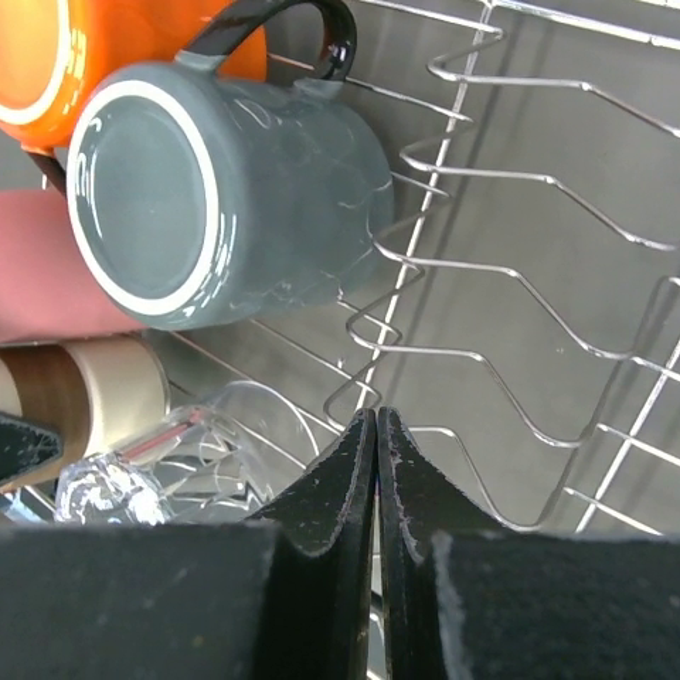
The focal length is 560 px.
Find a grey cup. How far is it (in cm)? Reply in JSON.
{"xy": [228, 199], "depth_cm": 15.5}
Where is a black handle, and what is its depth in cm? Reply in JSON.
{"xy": [228, 38], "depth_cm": 16.5}
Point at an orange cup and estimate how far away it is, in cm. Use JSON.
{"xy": [33, 57], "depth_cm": 18.6}
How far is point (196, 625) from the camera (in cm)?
3.0
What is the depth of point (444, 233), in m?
0.25
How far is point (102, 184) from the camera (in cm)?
17.9
